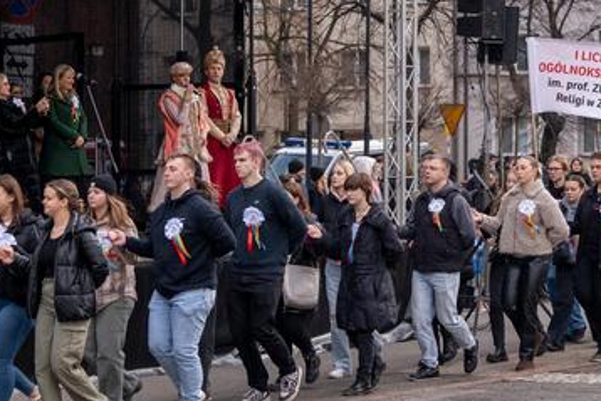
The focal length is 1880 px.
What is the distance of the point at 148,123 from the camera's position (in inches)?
813

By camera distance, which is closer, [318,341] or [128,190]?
[318,341]

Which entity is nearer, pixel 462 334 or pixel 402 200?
pixel 462 334

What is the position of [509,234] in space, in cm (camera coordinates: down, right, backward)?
(27, 169, -1521)

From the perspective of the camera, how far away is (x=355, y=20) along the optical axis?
201 ft

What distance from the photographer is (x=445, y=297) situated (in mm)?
14435

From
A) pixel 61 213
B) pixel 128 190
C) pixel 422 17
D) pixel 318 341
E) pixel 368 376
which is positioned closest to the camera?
pixel 61 213

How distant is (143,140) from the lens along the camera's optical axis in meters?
20.6

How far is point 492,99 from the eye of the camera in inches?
2351

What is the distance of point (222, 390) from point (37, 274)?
3599 mm

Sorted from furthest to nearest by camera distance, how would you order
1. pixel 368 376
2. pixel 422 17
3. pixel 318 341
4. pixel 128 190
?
1. pixel 422 17
2. pixel 128 190
3. pixel 318 341
4. pixel 368 376

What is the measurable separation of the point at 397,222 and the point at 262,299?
18.3 ft

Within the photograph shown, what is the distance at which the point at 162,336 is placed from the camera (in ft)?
40.4

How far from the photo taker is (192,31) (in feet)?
68.2

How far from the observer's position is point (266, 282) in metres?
13.1

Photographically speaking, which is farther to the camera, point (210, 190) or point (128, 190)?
point (128, 190)

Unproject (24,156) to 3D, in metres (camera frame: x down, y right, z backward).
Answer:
(-0.42, -2.67, -18.19)

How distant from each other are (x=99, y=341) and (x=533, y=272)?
4.25 meters

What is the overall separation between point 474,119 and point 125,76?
1960 inches

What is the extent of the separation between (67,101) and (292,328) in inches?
191

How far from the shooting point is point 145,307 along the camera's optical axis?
15.6 m

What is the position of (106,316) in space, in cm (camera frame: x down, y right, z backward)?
(75, -126, -1225)

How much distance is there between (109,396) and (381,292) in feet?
7.85
